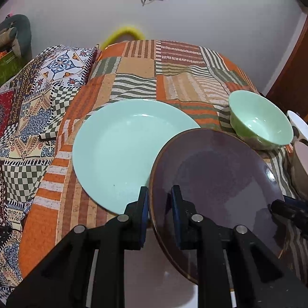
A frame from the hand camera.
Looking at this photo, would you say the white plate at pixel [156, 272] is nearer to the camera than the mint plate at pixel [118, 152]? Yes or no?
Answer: Yes
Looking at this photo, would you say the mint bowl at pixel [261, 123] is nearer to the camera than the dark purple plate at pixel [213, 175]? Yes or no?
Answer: No
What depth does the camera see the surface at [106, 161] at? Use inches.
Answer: 7
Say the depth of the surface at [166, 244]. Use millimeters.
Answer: 93
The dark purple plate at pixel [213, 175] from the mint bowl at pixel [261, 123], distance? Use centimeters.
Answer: 20
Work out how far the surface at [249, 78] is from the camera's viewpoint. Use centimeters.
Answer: 148
